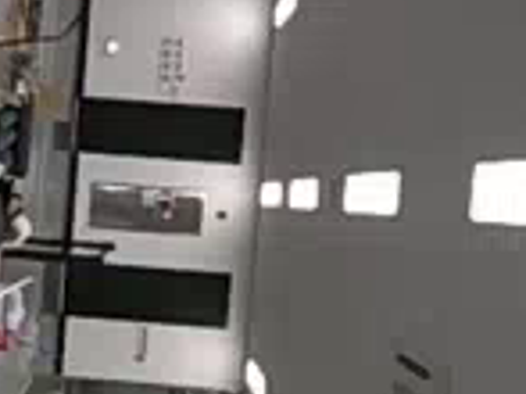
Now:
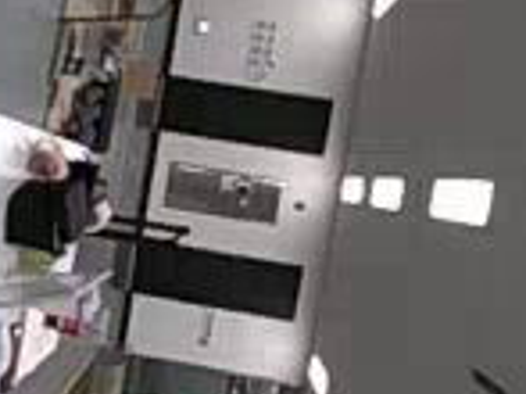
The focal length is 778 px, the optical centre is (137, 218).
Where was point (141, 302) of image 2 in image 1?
[74, 324]
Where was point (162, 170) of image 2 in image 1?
[84, 190]
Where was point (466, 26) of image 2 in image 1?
[361, 28]
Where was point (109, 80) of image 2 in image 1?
[21, 104]
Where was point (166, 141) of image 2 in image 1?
[85, 162]
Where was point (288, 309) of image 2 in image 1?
[219, 317]
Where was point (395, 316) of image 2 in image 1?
[321, 312]
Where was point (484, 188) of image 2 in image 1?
[392, 178]
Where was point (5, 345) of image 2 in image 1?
out of view
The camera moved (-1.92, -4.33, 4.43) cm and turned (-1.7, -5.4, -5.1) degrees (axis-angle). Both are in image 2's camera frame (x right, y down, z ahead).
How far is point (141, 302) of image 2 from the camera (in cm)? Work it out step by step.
Match in image 1: (74, 324)
Lens distortion: small
Corrected for the turn = (74, 324) rotated by (1.7, 5.4, 5.1) degrees = (139, 298)
Disparity in y = 298 - 302 = -4 px, too small to triangulate
Depth ≈ 960.0 cm
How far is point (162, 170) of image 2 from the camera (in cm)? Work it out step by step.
Match in image 1: (84, 190)
Lens distortion: small
Corrected for the turn = (84, 190) rotated by (1.7, 5.4, 5.1) degrees = (161, 166)
Disparity in y = 166 - 170 = -4 px, too small to triangulate
Depth ≈ 954.1 cm
